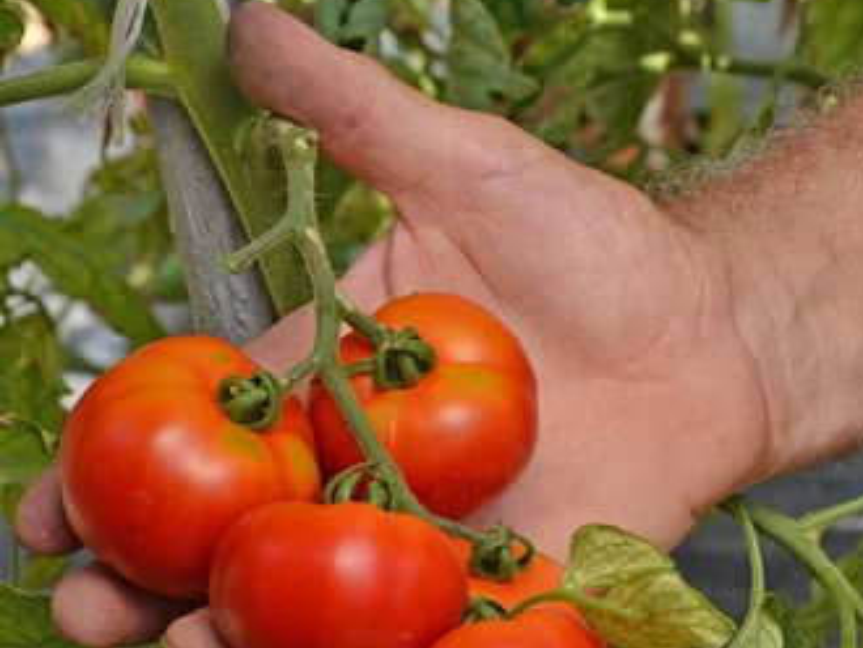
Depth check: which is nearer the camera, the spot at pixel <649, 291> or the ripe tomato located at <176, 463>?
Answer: ripe tomato located at <176, 463>
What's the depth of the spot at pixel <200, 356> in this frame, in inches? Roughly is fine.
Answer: 38
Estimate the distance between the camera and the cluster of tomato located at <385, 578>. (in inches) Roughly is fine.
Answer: 36
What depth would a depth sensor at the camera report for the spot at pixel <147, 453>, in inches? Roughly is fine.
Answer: 37
